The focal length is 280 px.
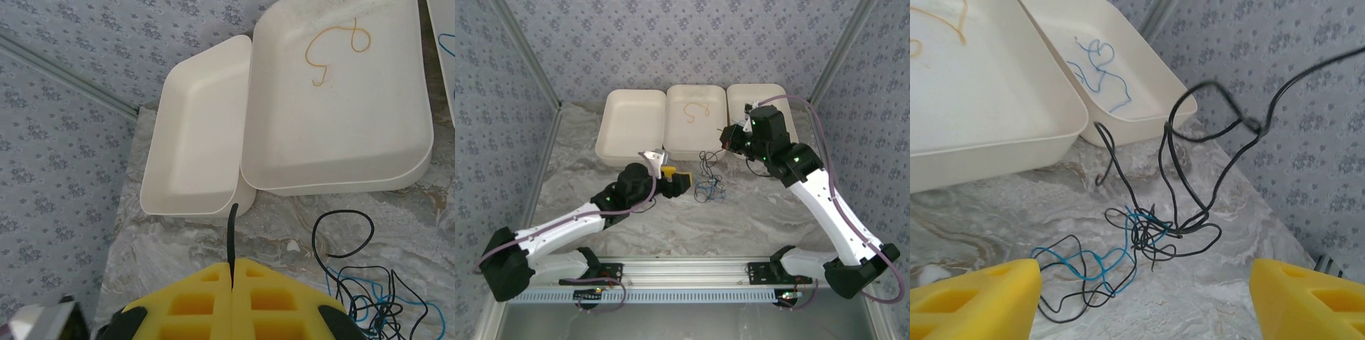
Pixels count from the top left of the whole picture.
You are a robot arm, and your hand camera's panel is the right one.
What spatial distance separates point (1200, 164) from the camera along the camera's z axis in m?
0.57

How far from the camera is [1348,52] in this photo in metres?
0.52

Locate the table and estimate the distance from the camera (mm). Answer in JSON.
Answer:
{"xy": [981, 212], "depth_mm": 290}

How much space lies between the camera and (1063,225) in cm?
33.0

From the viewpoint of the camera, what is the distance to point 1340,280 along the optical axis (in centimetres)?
7.3

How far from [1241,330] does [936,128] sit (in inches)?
17.99

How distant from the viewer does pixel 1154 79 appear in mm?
597

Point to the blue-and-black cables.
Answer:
(1148, 232)

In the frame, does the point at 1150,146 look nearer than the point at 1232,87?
Yes

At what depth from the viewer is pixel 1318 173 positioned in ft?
1.97

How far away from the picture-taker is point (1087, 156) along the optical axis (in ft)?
1.37

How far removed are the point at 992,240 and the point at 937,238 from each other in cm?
4.6

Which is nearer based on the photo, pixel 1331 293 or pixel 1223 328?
pixel 1331 293

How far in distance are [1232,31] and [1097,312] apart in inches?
25.76

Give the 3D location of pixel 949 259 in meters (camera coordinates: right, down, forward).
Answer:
(-0.174, 0.081, 0.251)

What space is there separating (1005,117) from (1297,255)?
57.9cm

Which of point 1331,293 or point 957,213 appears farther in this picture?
point 957,213

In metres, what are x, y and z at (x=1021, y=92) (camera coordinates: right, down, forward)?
(-0.179, -0.117, 0.417)

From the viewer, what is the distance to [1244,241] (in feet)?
1.61
